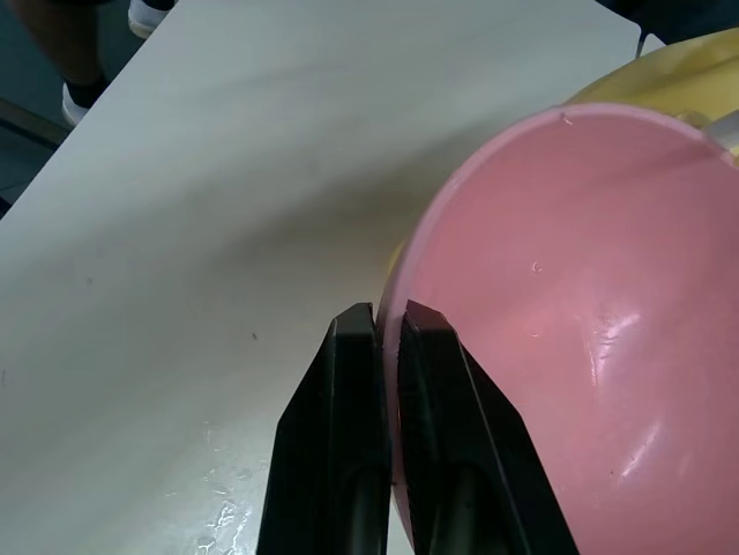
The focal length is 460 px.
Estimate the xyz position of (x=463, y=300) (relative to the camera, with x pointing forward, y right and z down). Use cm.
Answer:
(12.5, 2.7, 0.6)

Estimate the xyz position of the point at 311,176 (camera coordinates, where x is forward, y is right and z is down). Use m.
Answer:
(0.302, -0.035, -0.067)

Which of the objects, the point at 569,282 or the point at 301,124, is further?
the point at 301,124

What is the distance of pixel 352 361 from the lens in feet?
0.235

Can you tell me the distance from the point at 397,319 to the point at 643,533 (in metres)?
0.112

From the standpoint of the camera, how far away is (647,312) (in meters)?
0.148

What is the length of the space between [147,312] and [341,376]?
199mm

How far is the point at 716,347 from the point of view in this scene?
5.71 inches

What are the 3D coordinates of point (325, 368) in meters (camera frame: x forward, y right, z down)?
(0.073, -0.006, 0.015)

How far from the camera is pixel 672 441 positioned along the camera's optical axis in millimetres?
144

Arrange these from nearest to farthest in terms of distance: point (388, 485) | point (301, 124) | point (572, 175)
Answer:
point (388, 485) → point (572, 175) → point (301, 124)

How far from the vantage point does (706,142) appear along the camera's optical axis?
0.118 metres

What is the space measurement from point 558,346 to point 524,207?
0.162 feet

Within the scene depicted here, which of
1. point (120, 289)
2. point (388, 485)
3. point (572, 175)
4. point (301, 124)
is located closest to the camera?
point (388, 485)

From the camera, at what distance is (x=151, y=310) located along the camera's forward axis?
23.6 centimetres

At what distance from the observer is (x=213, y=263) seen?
25.7 centimetres

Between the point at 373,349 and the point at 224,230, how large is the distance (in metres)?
0.210

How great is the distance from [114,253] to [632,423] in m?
0.235

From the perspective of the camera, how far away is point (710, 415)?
14.4cm

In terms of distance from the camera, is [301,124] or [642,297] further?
[301,124]

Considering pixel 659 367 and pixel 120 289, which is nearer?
pixel 659 367

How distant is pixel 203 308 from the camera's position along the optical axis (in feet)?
0.822

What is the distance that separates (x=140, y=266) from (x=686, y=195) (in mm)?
233
